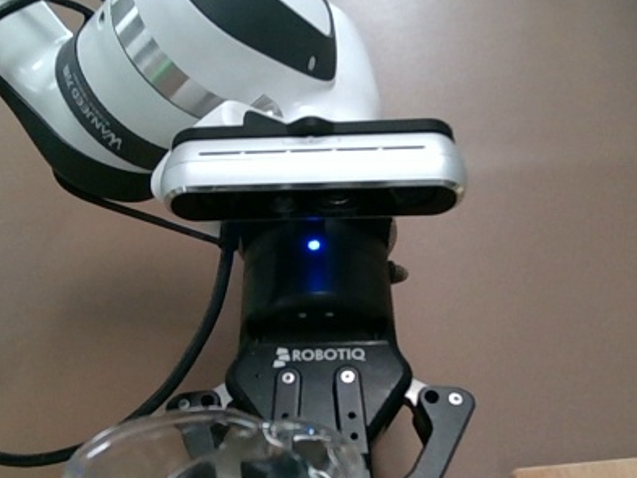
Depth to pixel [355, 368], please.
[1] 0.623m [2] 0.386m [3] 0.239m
3
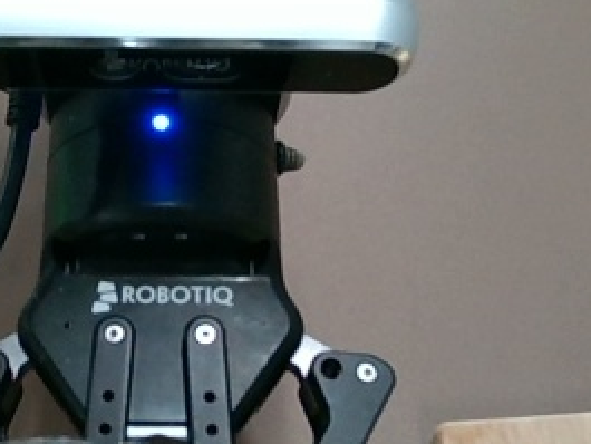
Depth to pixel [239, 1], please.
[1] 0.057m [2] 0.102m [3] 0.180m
3
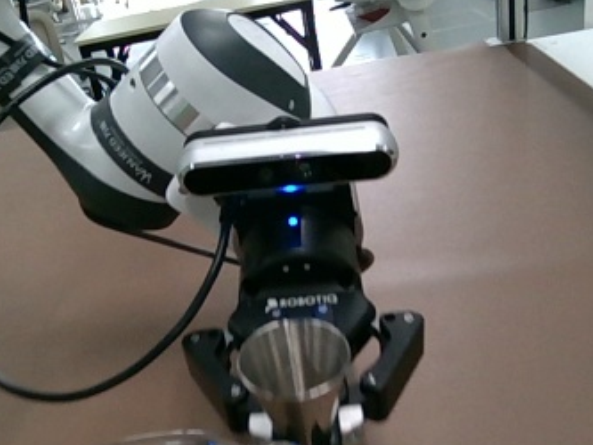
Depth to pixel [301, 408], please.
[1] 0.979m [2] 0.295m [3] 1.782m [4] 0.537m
2
